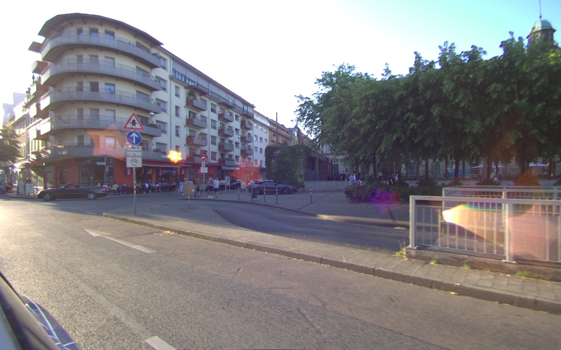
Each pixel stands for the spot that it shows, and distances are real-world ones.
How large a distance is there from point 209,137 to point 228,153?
25.1 ft

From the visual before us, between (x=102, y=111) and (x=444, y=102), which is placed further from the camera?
(x=102, y=111)

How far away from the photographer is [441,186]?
46.9ft

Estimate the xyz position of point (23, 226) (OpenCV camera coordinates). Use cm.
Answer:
(-841, 170, 970)

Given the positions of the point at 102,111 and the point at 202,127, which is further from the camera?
the point at 202,127

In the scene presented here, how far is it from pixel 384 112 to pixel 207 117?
39659mm

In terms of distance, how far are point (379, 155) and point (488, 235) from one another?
7370 mm

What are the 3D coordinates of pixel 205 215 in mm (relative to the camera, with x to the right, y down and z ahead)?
(-2893, 1644, 11947)

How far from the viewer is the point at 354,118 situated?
15.9 metres

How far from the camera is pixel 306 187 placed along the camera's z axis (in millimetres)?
30857

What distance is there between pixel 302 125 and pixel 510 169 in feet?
164

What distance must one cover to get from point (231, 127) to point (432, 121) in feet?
153

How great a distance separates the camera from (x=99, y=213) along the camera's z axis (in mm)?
14380

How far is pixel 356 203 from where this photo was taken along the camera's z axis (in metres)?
15.8

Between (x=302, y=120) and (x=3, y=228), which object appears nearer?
(x=3, y=228)

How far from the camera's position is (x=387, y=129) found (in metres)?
14.8

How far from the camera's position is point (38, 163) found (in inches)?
1511

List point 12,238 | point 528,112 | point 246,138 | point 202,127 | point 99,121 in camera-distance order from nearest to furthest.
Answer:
point 12,238, point 528,112, point 99,121, point 202,127, point 246,138

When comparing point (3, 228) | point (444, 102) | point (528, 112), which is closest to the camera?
point (3, 228)

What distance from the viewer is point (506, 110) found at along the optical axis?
12564 millimetres

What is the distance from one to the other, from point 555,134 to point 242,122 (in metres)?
54.4

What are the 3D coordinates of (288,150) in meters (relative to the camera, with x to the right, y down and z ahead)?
(1.36, -2.47, 31.44)

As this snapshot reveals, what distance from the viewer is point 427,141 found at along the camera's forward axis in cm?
1354
